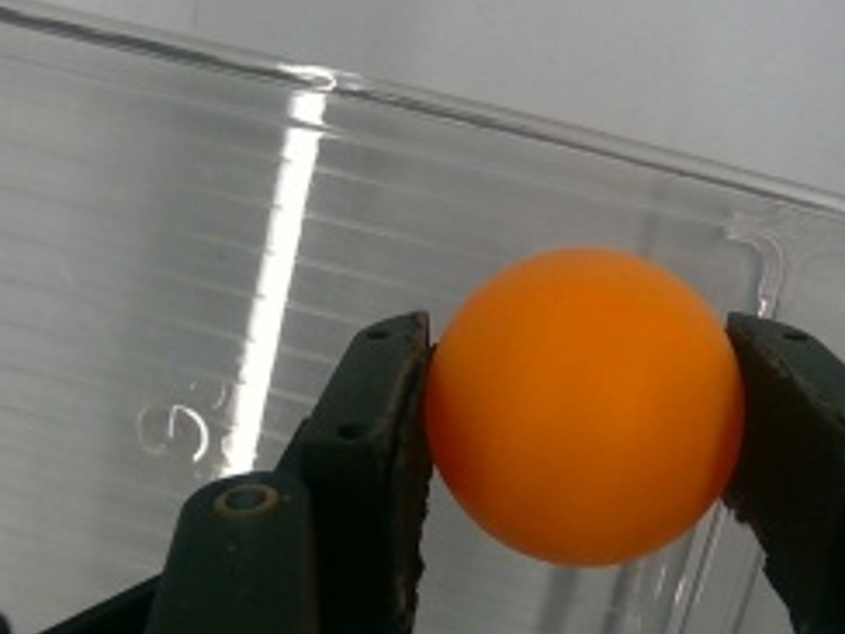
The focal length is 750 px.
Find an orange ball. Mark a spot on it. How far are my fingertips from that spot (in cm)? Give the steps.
Where the fingertips would meet: at (576, 375), depth ≈ 11.4 cm
Orange ball: at (586, 379), depth ≈ 7.7 cm
Forward = object depth - fingertip depth = 7.7 - 11.4 = -3.7 cm
Right of the fingertips ≈ -0.2 cm
Down from the fingertips ≈ -0.2 cm
Total distance = sqrt(forward^2 + right^2 + down^2) = sqrt((-3.7)^2 + (-0.2)^2 + (-0.2)^2) = 3.7 cm
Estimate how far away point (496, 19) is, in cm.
16.4
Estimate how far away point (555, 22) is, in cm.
16.3
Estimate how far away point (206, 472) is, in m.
0.187
